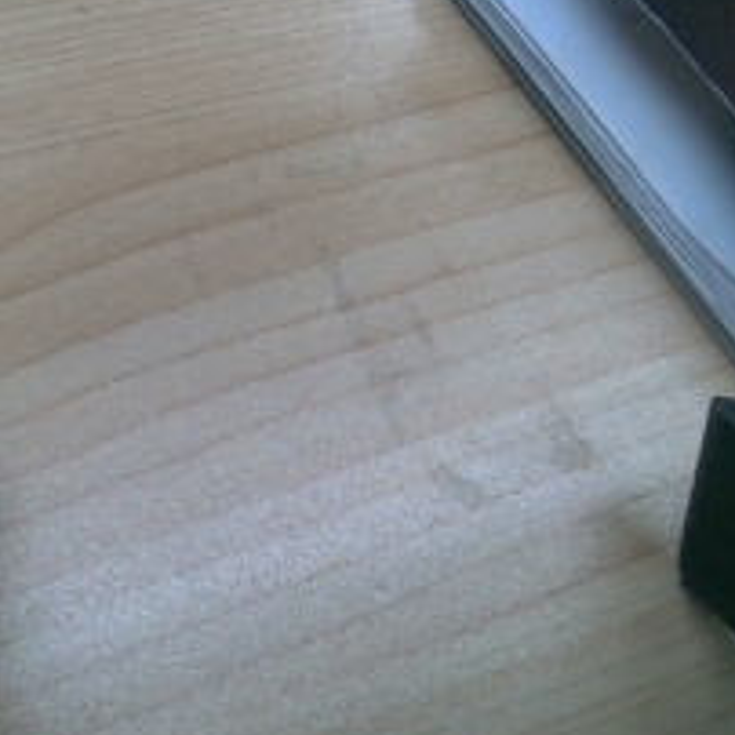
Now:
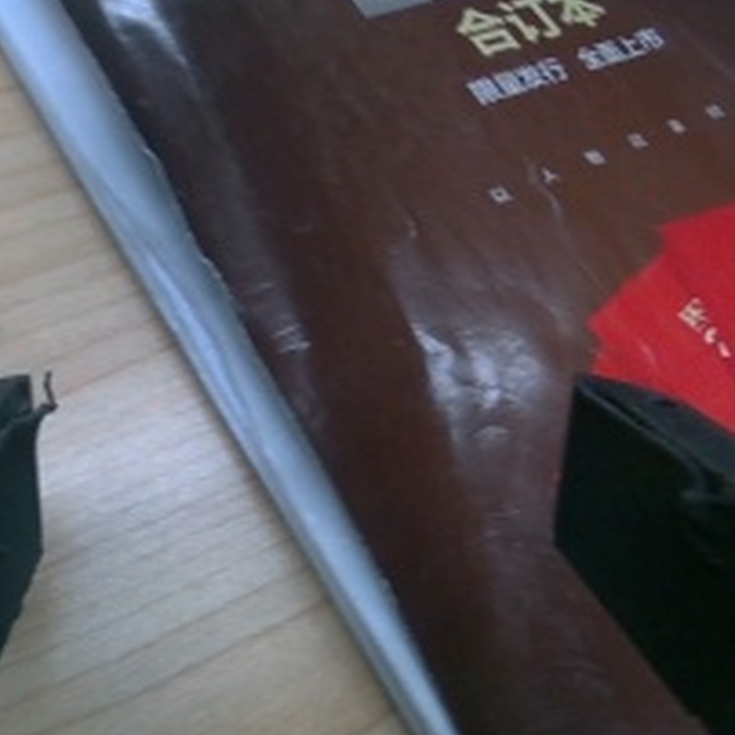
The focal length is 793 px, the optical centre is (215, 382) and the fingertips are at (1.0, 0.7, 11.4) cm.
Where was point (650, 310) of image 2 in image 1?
out of view
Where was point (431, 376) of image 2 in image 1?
out of view
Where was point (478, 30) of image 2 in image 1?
out of view
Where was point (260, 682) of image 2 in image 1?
out of view
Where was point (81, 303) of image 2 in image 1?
[682, 414]
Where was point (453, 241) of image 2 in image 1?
out of view
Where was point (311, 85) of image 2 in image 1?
out of view
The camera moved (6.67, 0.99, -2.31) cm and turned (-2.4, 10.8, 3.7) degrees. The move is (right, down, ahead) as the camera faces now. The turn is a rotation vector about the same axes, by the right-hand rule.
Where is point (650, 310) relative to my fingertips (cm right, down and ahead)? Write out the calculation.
Match in image 1: out of view, so can't triangulate
Depth by eye ~ 14.9 cm
Right of the camera = (x - centre x) * depth / focal length = (650 - 215) * 14.9 / 793 = 8.2 cm
Down from the camera = (y - centre y) * depth / focal length = (310 - 382) * 14.9 / 793 = -1.4 cm
Offset = (right, down, depth) - fingertips = (8.2, -1.4, 14.9) - (1.0, 0.7, 11.4) = (7.2, -2.1, 3.5) cm
Between the fingers? no
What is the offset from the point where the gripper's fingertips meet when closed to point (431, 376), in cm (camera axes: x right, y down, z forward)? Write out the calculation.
Match in image 1: out of view, so can't triangulate
Depth by eye ~ 13.8 cm
Right of the camera = (x - centre x) * depth / focal length = (431 - 215) * 13.8 / 793 = 3.8 cm
Down from the camera = (y - centre y) * depth / focal length = (376 - 382) * 13.8 / 793 = -0.1 cm
Offset = (right, down, depth) - fingertips = (3.8, -0.1, 13.8) - (1.0, 0.7, 11.4) = (2.8, -0.8, 2.4) cm
Between the fingers? no
